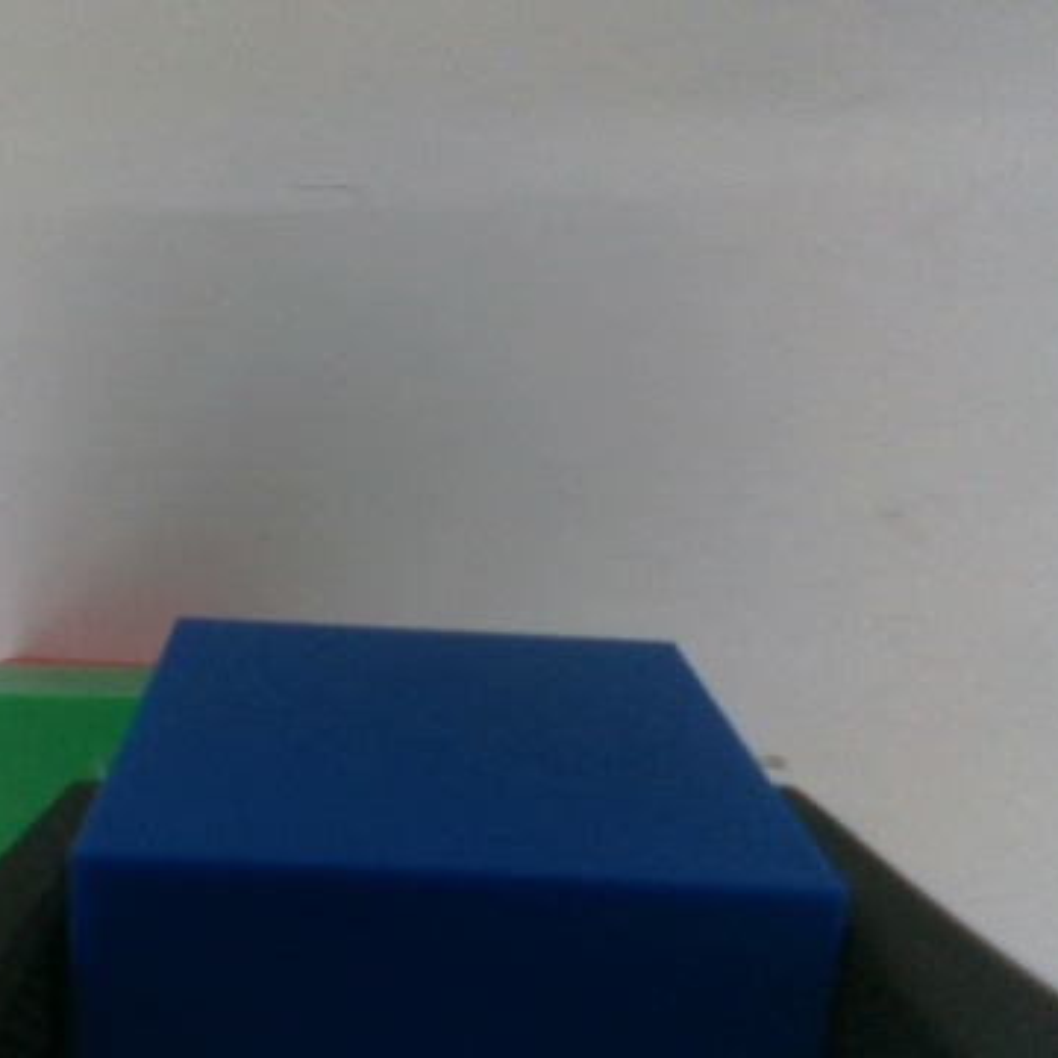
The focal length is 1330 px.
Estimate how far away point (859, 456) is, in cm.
28.2
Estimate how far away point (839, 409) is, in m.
0.28
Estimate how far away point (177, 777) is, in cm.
11.1
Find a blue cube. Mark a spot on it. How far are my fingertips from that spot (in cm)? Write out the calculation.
Where the fingertips would meet: pixel (421, 880), depth ≈ 11.9 cm
Blue cube: pixel (442, 850), depth ≈ 10.3 cm
Ahead = object depth − fingertip depth = 10.3 − 11.9 = -1.6 cm
Right of the fingertips ≈ 0.1 cm
Down from the fingertips ≈ -0.6 cm
Straight-line distance = √(ahead² + right² + down²) = √((-1.6)² + 0.1² + (-0.6)²) = 1.7 cm
